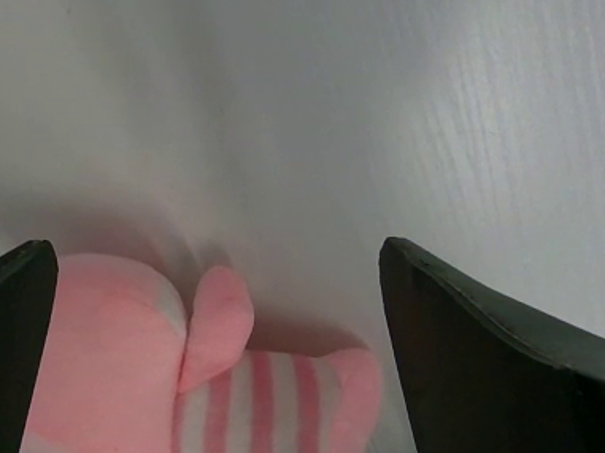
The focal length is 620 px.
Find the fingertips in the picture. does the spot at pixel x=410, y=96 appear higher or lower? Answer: higher
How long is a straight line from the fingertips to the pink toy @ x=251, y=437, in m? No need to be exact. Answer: 0.13 meters
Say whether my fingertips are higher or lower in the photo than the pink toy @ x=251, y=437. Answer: higher
